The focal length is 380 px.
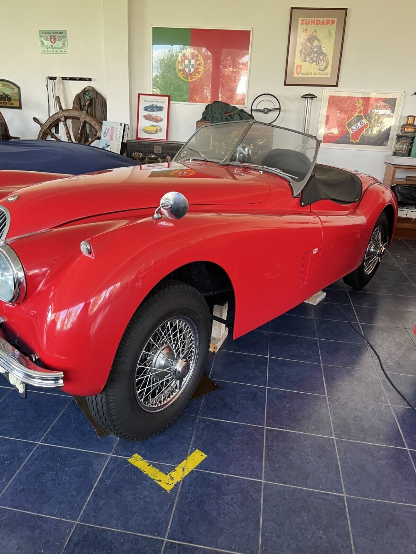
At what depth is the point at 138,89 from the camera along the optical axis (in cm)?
624

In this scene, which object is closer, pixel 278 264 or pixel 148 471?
pixel 148 471

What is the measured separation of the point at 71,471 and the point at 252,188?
1629 mm

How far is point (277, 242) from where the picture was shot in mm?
2002

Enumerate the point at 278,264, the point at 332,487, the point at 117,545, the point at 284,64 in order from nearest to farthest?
the point at 117,545 < the point at 332,487 < the point at 278,264 < the point at 284,64

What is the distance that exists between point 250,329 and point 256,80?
16.8ft

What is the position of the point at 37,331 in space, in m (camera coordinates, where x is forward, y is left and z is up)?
(1.32, 0.60, -0.19)

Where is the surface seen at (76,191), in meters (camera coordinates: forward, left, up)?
(1.74, 0.60, 0.39)

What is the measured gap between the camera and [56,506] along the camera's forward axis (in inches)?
54.6

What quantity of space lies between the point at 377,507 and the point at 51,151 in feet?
12.0

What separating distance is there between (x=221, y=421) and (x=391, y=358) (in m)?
1.30

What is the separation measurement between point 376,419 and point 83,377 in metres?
1.46

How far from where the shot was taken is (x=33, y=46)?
6.39m

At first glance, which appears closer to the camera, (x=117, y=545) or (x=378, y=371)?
(x=117, y=545)

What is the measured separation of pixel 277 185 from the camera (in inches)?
90.3

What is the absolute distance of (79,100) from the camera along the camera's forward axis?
6.33m

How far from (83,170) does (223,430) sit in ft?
8.70

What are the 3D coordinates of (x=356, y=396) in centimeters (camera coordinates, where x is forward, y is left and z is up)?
(207, -81, -66)

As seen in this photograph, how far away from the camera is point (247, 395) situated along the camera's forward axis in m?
2.03

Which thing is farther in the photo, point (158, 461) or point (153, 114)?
point (153, 114)

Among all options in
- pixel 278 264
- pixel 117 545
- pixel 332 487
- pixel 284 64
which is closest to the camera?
pixel 117 545

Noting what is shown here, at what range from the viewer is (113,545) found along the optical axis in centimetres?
127

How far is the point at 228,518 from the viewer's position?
4.51ft
